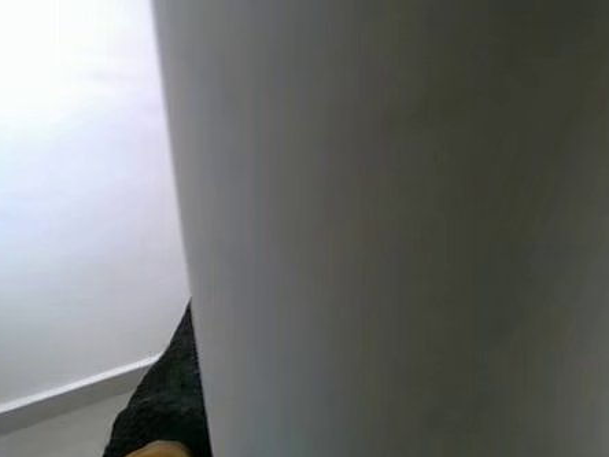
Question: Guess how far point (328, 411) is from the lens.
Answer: 50 mm

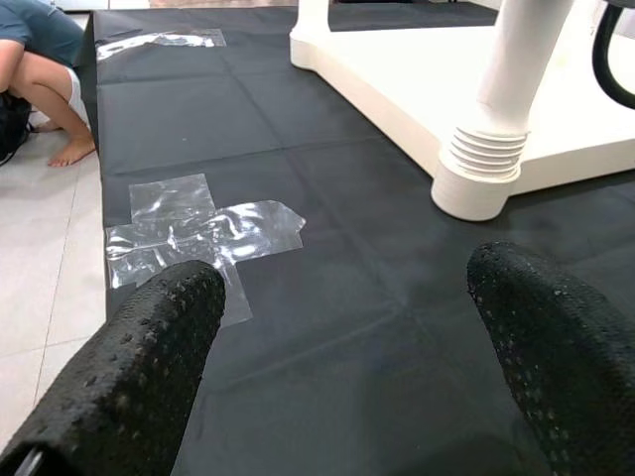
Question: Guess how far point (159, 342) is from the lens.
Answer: 67 mm

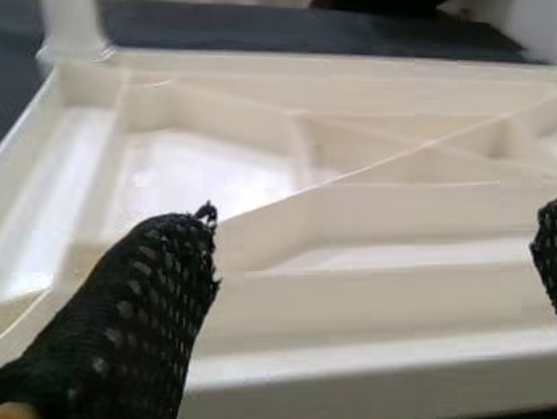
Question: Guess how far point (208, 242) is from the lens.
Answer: 100 mm

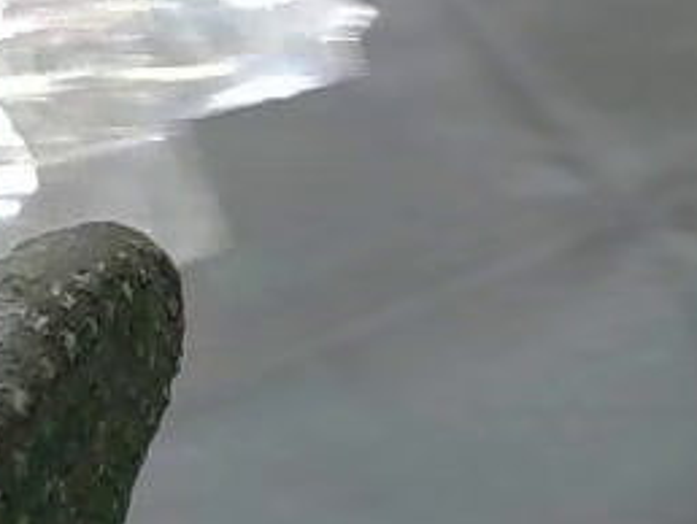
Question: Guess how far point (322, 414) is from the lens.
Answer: 196 mm

